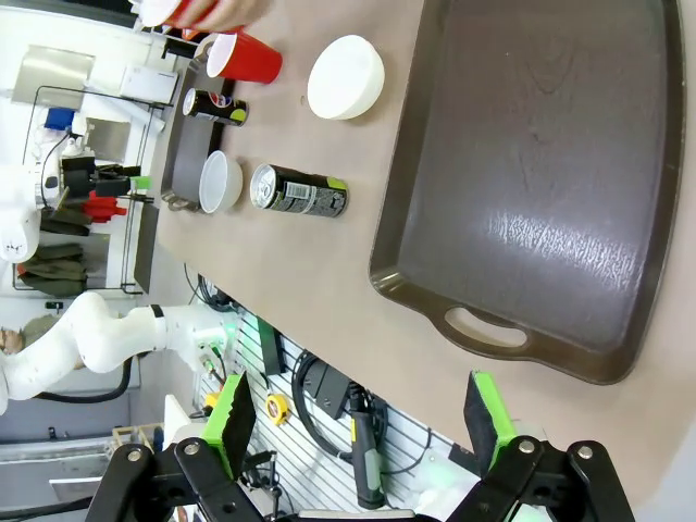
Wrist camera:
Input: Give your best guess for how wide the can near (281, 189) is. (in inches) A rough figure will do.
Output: I'd say 2 inches.
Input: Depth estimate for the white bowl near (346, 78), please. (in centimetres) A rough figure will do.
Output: About 44 centimetres from the camera.
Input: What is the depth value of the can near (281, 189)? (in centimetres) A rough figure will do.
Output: The can near (281, 189) sits about 42 centimetres away.
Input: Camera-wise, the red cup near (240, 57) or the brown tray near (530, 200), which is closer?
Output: The brown tray is closest.
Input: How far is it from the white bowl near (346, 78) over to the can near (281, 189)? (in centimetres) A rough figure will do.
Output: Roughly 16 centimetres.
